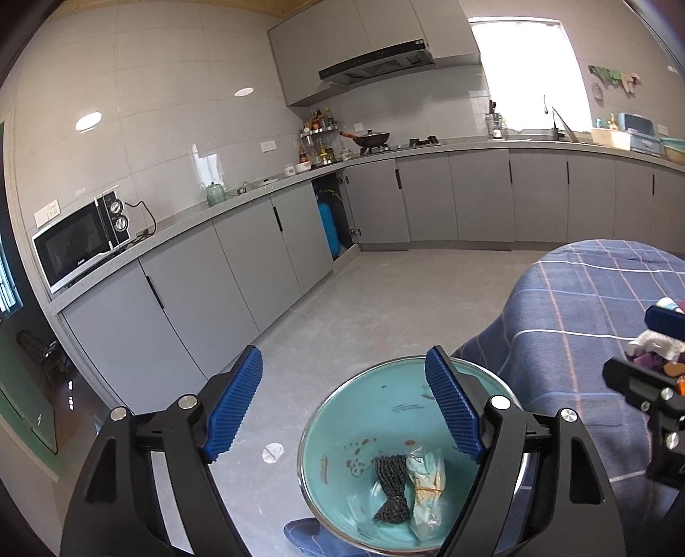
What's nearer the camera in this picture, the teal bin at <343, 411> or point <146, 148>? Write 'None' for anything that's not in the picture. The teal bin at <343, 411>
